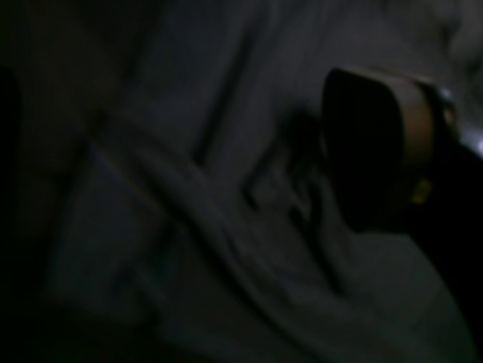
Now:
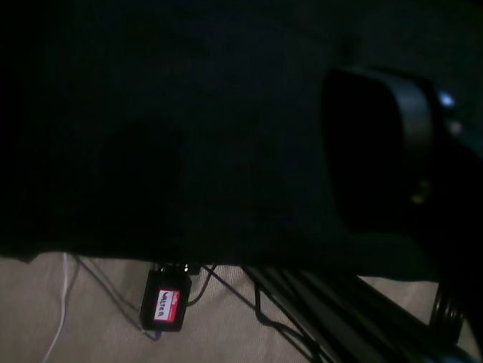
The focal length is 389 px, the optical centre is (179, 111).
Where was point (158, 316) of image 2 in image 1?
out of view
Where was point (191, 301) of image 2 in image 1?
out of view
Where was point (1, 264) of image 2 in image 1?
out of view
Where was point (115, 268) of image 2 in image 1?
out of view
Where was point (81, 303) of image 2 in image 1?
out of view
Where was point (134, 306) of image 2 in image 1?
out of view
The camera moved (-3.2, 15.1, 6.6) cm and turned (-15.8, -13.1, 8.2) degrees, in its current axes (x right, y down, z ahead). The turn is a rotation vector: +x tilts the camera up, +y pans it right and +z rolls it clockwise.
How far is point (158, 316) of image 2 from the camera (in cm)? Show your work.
Match in image 1: out of view, so can't triangulate
Estimated depth ≈ 87.9 cm
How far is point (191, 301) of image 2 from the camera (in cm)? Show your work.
Match in image 1: out of view, so can't triangulate
Estimated depth ≈ 98.8 cm
